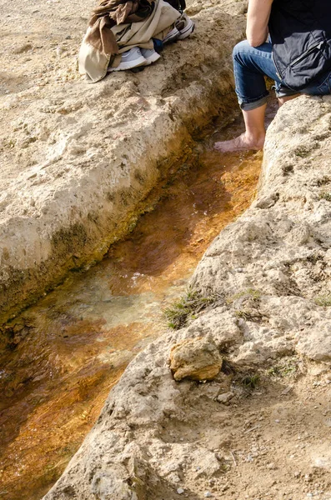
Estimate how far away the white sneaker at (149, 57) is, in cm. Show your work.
Opposite edges: (142, 55), (160, 55)
True size parallel to the image plane ≈ 15.0 cm
Apparent size = 160 - 142 = 18 px
Focal length ≈ 620 px
Depth = focal length * true size / apparent size = 620 * 15.0 / 18 = 516.7 cm
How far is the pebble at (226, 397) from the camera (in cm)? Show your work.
Opposite edges: (216, 400), (234, 395)
True size parallel to the image plane ≈ 7.3 cm
Apparent size = sqrt((234 - 216)^2 + (400 - 395)^2) = 19 px
Depth = focal length * true size / apparent size = 620 * 7.3 / 19 = 238.2 cm
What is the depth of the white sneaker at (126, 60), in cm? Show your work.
Opposite edges: (108, 70), (145, 59)
True size parallel to the image plane ≈ 33.4 cm
Apparent size = sqrt((145 - 108)^2 + (70 - 59)^2) = 39 px
Depth = focal length * true size / apparent size = 620 * 33.4 / 39 = 531.0 cm
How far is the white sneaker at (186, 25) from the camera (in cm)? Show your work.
Opposite edges: (184, 13), (183, 39)
True size parallel to the image plane ≈ 23.6 cm
Apparent size = sqrt((184 - 183)^2 + (39 - 13)^2) = 26 px
Depth = focal length * true size / apparent size = 620 * 23.6 / 26 = 562.8 cm
